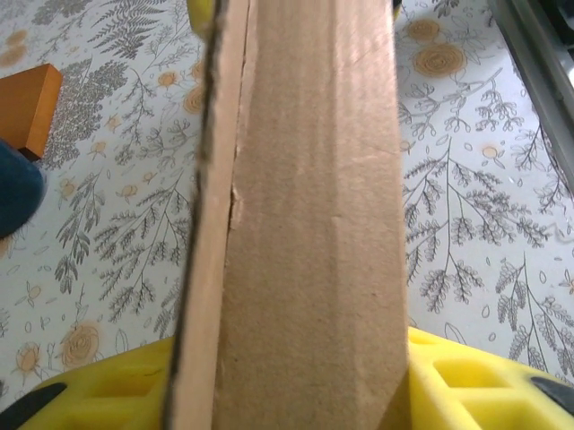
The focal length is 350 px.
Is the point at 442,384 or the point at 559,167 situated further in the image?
the point at 559,167

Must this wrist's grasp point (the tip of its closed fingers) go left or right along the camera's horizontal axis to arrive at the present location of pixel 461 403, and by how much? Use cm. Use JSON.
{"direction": "right", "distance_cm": 2.6}

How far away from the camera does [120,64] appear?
14.70 inches

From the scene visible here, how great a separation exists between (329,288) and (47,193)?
12.68 inches

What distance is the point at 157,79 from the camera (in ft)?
1.136

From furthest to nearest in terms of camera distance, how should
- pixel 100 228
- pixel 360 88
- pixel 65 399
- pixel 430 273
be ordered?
pixel 100 228, pixel 430 273, pixel 360 88, pixel 65 399

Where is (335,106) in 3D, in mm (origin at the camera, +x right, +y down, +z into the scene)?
(11, -26, 82)

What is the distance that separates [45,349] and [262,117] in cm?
24.5

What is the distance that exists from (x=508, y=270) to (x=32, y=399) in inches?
8.43

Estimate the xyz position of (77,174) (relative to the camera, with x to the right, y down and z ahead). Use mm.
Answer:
(-187, -37, 306)

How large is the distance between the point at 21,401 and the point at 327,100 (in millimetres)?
85

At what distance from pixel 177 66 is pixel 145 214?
0.169 metres

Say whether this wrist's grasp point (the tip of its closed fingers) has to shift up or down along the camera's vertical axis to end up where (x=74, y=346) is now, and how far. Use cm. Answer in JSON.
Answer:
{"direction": "down", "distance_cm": 5.2}

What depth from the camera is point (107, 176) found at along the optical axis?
0.297m

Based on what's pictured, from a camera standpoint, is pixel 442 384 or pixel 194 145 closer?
pixel 442 384

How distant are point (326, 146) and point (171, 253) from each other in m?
0.196

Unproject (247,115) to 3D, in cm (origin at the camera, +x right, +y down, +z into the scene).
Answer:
(-1.0, -2.4, 8.3)

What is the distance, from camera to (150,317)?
0.227 m

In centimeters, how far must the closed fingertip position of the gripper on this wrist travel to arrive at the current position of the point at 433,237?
14.7

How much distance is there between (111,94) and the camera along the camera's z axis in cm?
35.1

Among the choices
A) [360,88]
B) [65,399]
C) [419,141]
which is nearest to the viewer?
[65,399]

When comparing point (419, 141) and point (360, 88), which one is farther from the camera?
point (419, 141)

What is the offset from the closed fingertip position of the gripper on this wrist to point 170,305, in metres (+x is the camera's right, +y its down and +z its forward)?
(-0.080, 0.024, 0.134)

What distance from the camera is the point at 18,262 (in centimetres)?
27.3

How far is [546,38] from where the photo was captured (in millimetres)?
267

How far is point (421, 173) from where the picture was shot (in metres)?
0.234

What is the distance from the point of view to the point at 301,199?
2.96 inches
